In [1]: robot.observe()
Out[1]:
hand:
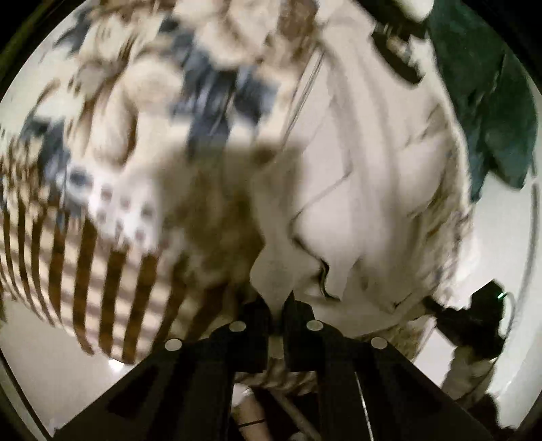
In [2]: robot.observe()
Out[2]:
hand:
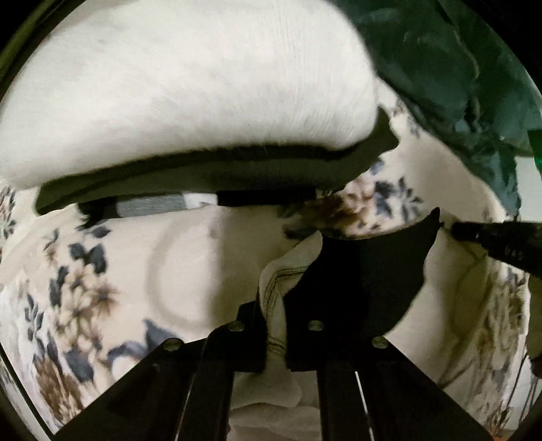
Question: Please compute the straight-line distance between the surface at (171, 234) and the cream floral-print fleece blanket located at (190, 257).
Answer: Roughly 2.4 cm.

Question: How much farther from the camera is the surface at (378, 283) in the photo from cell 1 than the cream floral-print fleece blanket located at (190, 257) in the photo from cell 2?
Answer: 6.5 cm.

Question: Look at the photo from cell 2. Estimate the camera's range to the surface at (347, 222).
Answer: Roughly 16.7 cm.

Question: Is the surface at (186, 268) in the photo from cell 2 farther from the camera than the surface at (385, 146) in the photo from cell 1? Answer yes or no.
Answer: No.

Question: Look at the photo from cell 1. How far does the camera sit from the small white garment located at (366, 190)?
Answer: Roughly 17.0 cm.

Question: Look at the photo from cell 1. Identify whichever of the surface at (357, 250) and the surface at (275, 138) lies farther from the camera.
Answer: The surface at (357, 250).

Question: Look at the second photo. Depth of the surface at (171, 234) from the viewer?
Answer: Roughly 14.2 cm.

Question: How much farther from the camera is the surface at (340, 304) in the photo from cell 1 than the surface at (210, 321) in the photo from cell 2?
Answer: 4.5 cm.

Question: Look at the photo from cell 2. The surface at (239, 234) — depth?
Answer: Roughly 14.8 cm.

